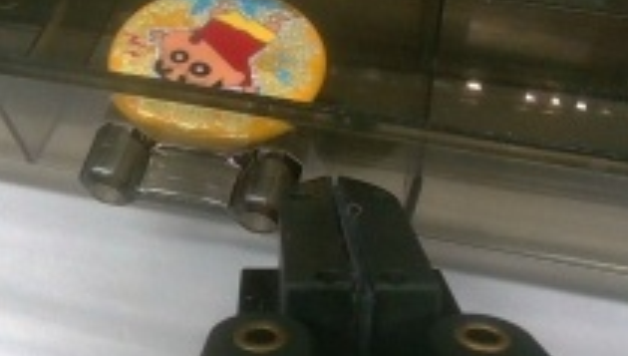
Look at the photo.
### How far back from the lens is the spot at (468, 166), in centimeters? Round it.
9 cm

### Of the spot at (506, 324) and the spot at (447, 261), which sits deeper in the scene?
the spot at (447, 261)

### camera to the spot at (4, 183) distance pls
(Unit: centimeters) Round it.
16 cm

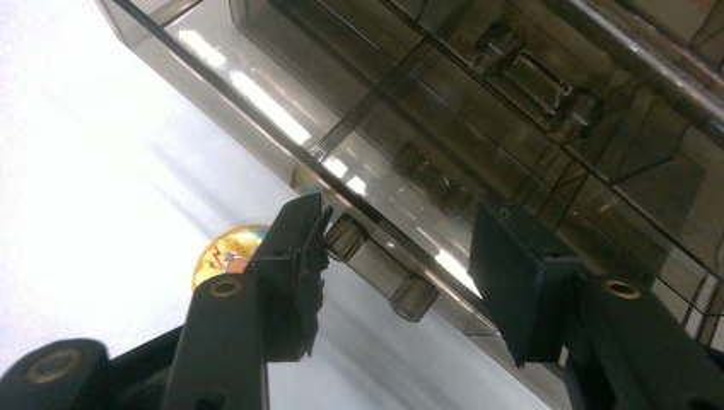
### How far back from the lens is the spot at (128, 117), in centimeters? Round it.
15 cm

### Of the spot at (53, 224) and the spot at (455, 24), which sits deeper in the scene?
the spot at (53, 224)

### camera to the spot at (171, 260) distance pls
(Unit: centimeters) Round it.
14 cm

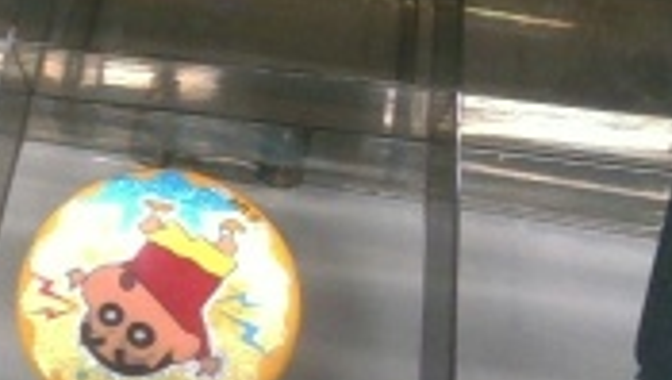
### How far back from the lens is the spot at (97, 332), in centimeters? Round it.
12 cm

### Of the spot at (347, 9) and the spot at (71, 332), which sits deeper in the scene?
the spot at (347, 9)

### camera to the spot at (1, 94) distance pls
(Unit: centimeters) Round it.
16 cm

